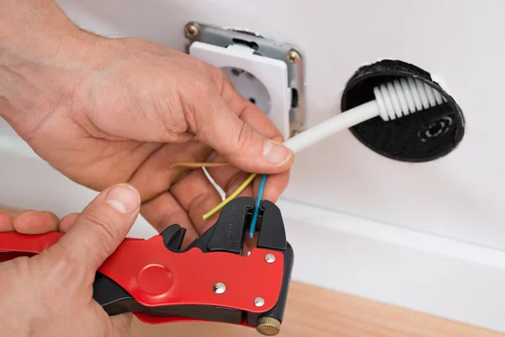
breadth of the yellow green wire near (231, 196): 3 millimetres.
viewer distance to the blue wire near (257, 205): 495 millimetres.
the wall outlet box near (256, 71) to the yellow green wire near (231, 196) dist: 70 millimetres.
